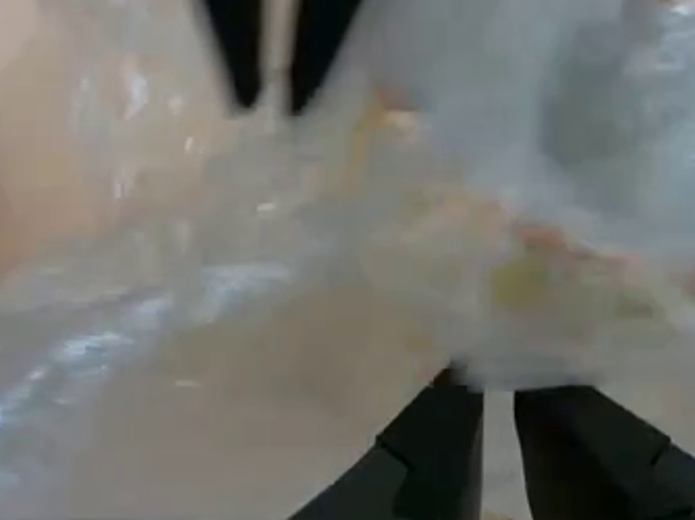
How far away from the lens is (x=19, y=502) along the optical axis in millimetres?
170

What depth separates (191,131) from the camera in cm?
24.5

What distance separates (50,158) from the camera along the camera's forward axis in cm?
23.3

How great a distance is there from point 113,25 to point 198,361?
0.502 feet

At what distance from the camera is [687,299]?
8.28 inches

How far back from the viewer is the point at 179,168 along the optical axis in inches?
9.15

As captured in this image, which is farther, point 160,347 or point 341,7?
point 160,347

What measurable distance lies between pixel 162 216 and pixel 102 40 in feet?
0.306

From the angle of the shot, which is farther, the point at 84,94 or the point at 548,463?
the point at 84,94

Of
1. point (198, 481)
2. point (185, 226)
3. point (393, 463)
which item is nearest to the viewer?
point (393, 463)

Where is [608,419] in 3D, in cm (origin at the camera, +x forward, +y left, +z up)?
(7.7, -3.1, -1.9)

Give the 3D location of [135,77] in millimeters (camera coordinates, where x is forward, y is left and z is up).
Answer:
(258, 76, 67)

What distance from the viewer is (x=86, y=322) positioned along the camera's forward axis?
0.646 ft

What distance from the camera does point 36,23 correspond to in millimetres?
271

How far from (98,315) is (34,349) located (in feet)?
0.058

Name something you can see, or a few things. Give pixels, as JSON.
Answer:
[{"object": "bubble wrap", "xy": [484, 349]}]

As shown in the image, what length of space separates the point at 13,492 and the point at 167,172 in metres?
0.105

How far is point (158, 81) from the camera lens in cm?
25.9
